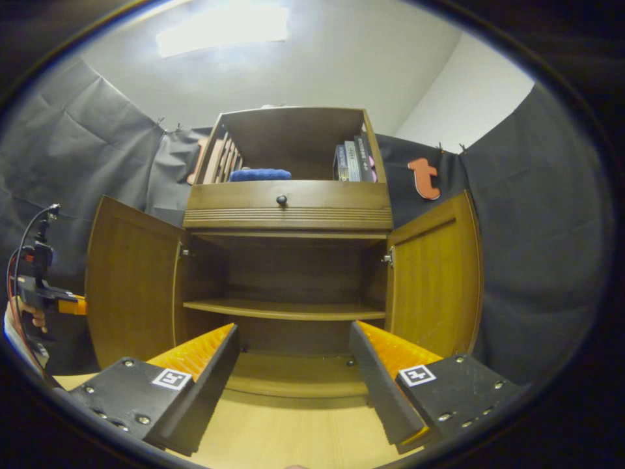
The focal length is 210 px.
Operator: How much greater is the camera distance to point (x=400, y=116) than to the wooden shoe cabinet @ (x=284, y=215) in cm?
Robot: 168.0 centimeters
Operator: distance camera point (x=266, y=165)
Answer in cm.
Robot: 107.2 centimeters
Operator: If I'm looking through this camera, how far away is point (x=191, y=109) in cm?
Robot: 186.4 centimeters
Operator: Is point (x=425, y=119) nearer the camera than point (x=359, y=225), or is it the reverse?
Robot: point (x=359, y=225)
